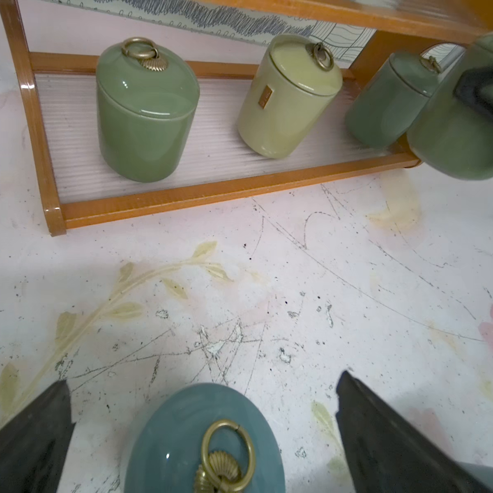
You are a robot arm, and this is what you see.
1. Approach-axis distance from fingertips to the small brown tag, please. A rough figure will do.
23 cm.
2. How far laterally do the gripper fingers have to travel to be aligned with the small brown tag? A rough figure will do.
6 cm right.
